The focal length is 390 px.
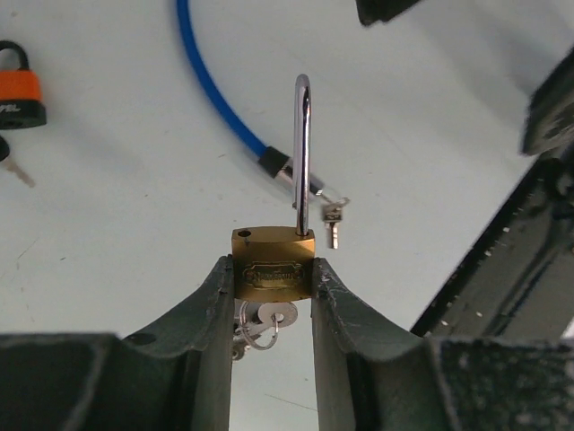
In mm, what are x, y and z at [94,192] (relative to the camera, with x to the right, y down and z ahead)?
(-165, -20, 328)

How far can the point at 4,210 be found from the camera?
0.315 meters

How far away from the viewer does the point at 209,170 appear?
0.347m

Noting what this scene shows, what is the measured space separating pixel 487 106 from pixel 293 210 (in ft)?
0.766

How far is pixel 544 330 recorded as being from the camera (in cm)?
39.1

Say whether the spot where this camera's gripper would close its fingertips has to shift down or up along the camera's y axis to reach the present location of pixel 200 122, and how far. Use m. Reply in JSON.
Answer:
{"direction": "up", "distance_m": 0.103}

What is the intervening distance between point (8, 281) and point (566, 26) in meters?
0.608

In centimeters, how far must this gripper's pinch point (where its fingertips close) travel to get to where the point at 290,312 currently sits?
2.3

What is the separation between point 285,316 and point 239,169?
8.44 inches

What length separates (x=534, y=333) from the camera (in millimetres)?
389

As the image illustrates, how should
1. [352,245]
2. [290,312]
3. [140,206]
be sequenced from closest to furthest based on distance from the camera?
[290,312]
[140,206]
[352,245]

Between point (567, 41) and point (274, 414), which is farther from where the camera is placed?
point (567, 41)

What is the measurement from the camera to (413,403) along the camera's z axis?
39mm

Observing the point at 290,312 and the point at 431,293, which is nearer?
the point at 290,312

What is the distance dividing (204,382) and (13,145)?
345mm

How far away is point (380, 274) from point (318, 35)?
0.238 m

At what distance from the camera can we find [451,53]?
0.397m

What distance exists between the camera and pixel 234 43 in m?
0.357

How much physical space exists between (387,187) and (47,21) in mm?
340

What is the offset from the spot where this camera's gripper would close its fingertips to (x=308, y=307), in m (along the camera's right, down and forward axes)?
(0.023, 0.065, 0.205)

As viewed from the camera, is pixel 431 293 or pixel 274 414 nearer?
pixel 274 414

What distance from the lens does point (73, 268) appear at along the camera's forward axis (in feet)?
1.058

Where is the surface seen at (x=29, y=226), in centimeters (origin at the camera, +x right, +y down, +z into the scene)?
(-21.6, 0.9, 31.8)

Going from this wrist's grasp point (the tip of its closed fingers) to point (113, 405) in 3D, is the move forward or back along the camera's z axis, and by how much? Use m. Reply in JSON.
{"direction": "back", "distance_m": 0.110}

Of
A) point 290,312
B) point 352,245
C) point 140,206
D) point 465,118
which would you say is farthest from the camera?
point 465,118

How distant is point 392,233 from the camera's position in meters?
0.375

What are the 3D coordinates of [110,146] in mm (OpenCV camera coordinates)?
(-153, -60, 333)
